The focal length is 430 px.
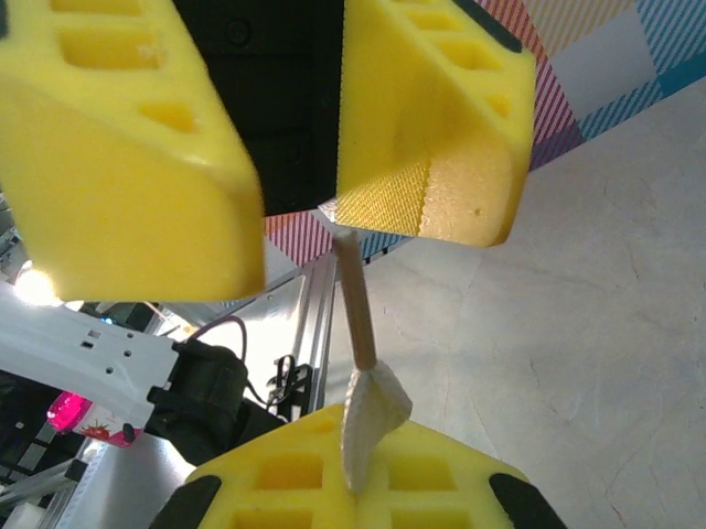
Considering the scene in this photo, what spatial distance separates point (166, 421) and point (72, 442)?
2.763 metres

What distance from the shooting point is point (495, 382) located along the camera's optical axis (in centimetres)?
33.9

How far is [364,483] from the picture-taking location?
0.202 ft

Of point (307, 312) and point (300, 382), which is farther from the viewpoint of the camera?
point (307, 312)

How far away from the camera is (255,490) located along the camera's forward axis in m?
0.061

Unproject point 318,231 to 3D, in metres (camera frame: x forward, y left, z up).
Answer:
(0.656, 0.045, 0.052)

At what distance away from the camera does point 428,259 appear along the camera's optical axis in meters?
0.501

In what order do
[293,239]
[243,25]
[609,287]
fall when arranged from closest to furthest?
[243,25] → [609,287] → [293,239]

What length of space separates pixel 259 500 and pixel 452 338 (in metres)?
0.358

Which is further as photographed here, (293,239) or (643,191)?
(293,239)

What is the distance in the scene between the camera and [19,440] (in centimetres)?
254.2

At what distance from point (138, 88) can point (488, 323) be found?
0.374 m

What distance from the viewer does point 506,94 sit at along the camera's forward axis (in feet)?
0.224

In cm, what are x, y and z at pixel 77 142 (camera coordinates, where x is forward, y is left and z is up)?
(4.3, 2.7, 1.2)

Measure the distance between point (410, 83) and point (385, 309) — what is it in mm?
422

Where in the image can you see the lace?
(373,411)

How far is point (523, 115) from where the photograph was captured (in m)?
0.064

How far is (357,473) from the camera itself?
62 millimetres
